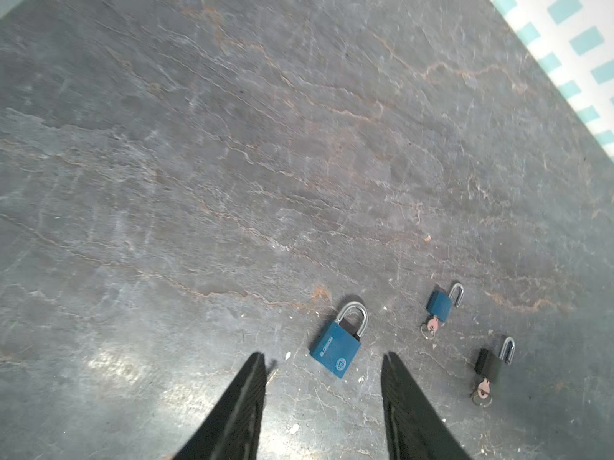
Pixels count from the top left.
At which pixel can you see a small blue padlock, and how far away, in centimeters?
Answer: (442, 305), 28 cm
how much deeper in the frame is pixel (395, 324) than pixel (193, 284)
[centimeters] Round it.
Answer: Approximately 5 cm.
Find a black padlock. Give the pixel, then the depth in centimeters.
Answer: (490, 365), 30 cm
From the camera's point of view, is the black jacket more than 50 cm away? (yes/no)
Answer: I can't find the black jacket in this picture.
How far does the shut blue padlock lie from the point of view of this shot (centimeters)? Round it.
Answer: About 23 cm.
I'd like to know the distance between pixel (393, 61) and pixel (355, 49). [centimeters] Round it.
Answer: roughly 5 cm
